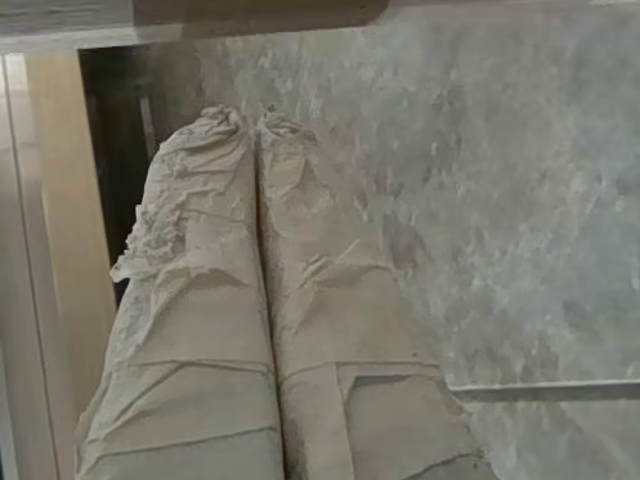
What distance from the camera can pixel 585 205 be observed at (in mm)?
262

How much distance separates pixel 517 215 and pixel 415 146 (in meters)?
0.063

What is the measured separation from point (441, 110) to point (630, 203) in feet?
0.307

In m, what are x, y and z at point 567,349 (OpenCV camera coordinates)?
(0.075, 0.034, 0.277)

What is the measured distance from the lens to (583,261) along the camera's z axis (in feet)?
0.873

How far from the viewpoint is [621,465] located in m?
0.264

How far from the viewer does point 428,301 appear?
13.57 inches

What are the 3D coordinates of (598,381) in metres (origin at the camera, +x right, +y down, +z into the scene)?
(0.081, 0.042, 0.268)

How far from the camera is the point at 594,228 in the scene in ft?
0.852

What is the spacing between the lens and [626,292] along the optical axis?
252 mm

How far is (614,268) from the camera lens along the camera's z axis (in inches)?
10.04

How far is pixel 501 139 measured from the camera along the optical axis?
0.291 metres

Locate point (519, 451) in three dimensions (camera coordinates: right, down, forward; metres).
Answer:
(0.067, 0.072, 0.306)

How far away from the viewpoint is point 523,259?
290mm

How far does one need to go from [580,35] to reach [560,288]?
7.8 cm
